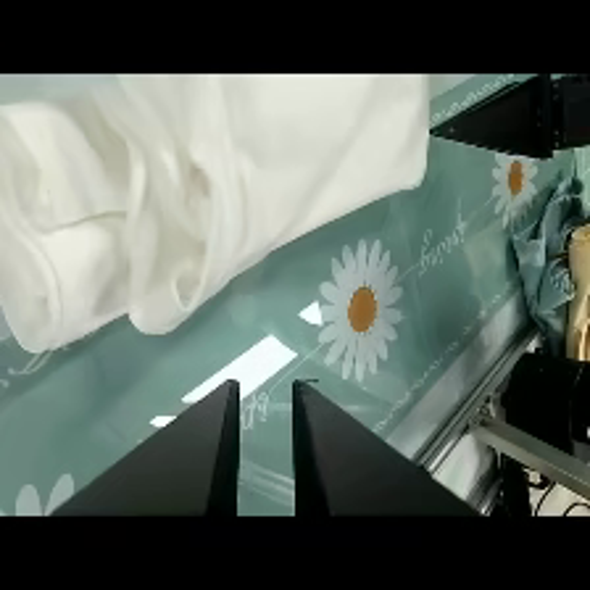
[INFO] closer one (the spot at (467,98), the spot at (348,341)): The spot at (348,341)
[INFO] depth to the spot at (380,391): 565 mm
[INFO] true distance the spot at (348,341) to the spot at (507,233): 307 mm
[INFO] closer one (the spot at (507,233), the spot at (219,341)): The spot at (219,341)
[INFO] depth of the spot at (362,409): 546 mm
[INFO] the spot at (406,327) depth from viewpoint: 585 mm
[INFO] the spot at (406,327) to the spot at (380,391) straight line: 66 mm
